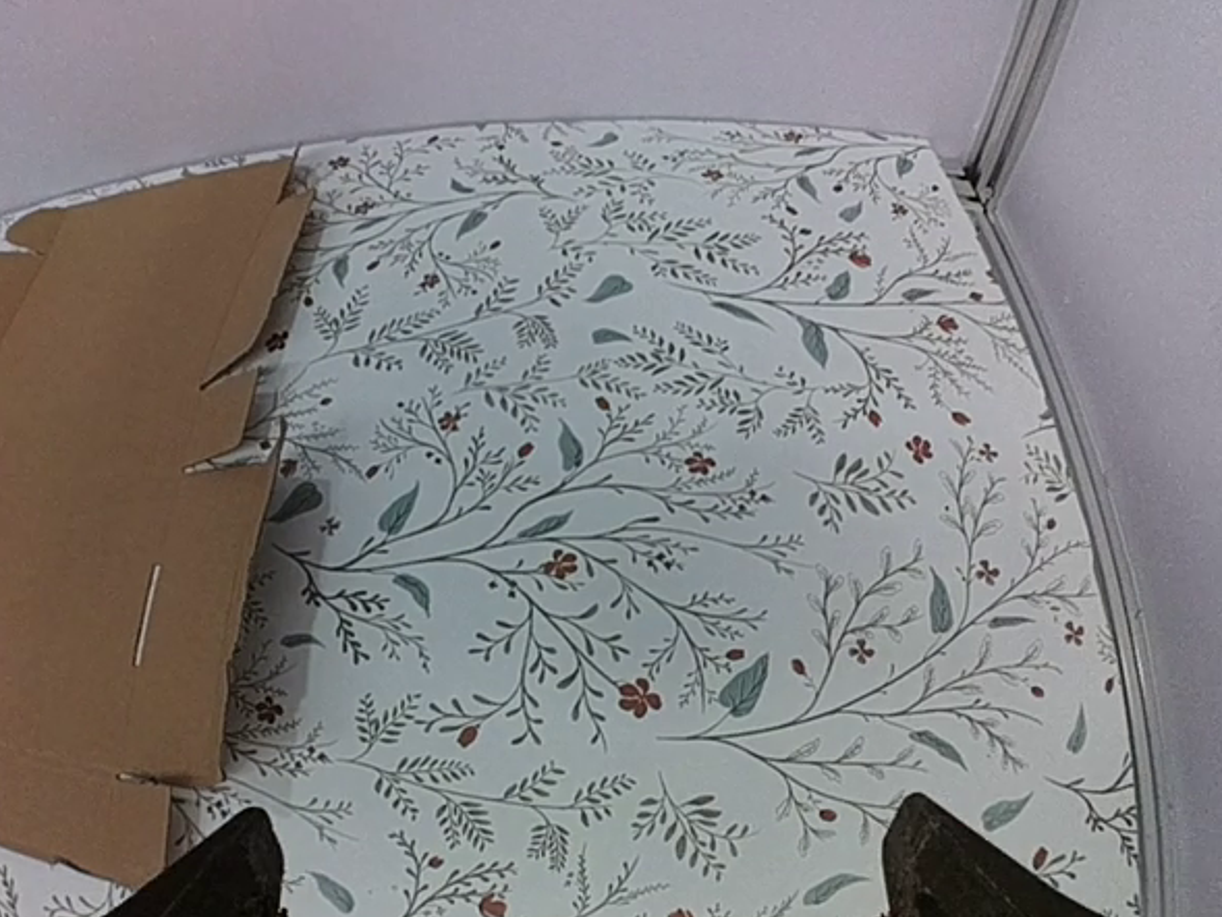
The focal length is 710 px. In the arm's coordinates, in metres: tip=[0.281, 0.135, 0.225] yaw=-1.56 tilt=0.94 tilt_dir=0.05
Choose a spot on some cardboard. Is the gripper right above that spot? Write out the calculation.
Cardboard: at (79, 565)
Going straight down, the gripper lands at: (611, 849)
Error right in the picture ~ -0.314 m
Error up in the picture ~ 0.140 m
Picture right, in the arm's axes = (cos(yaw), sin(yaw)) = (cos(-1.56), sin(-1.56)) = (0.011, -1.000)
Picture up, in the arm's axes = (-sin(yaw), cos(yaw)) = (1.000, 0.011)
Move = error right * picture right + error up * picture up = -0.314 * (0.011, -1.000) + 0.140 * (1.000, 0.011) = (0.137, 0.316) m
Goal = tip + move = (0.281, 0.135) + (0.137, 0.316) = (0.418, 0.451) m
Distance to move = sqrt(0.137**2 + 0.316**2) = 0.344 m
Lined up (within 0.02 m)? 0.344 >= 0.02, so no
